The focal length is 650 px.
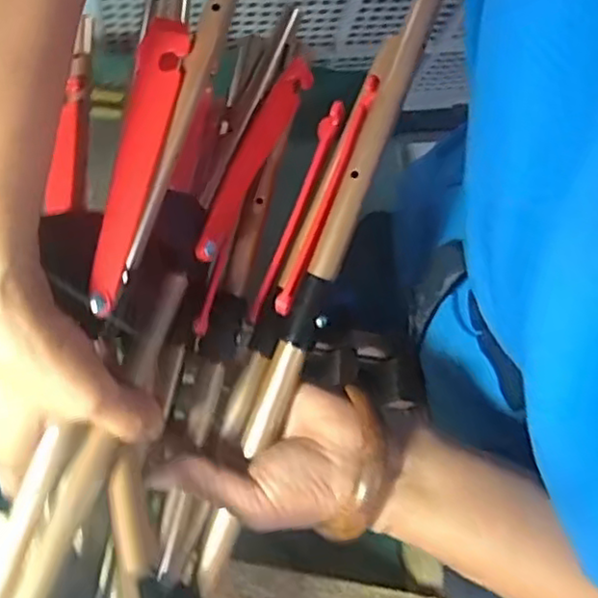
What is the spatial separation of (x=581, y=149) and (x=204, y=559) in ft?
0.957

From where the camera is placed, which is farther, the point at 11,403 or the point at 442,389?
the point at 442,389

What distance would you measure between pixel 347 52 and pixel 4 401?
2.385ft

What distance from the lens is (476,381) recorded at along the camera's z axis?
0.448 metres

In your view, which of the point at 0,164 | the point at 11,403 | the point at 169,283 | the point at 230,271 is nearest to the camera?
the point at 0,164

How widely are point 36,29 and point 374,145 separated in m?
0.201

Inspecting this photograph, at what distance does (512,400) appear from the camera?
0.425 m

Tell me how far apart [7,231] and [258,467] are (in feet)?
0.614

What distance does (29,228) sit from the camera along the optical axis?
28.0cm

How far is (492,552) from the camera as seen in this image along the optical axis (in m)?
0.369

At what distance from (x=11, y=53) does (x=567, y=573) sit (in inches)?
13.22

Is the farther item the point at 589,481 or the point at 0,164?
the point at 589,481

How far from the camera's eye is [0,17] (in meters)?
0.232

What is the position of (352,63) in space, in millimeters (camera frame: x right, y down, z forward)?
(76, -332, 907)

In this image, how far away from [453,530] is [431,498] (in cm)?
1.5

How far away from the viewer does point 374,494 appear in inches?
14.92

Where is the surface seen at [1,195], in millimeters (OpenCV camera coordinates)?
(-130, -44, 266)

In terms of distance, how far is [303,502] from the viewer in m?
0.373

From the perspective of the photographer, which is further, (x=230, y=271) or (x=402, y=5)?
(x=402, y=5)

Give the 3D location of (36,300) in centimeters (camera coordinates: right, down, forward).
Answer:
(-11.9, 0.2, 28.6)

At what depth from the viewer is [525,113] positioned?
9.73 inches

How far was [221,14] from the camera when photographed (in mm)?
320

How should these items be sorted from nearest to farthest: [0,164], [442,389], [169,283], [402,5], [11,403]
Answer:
[0,164], [11,403], [169,283], [442,389], [402,5]
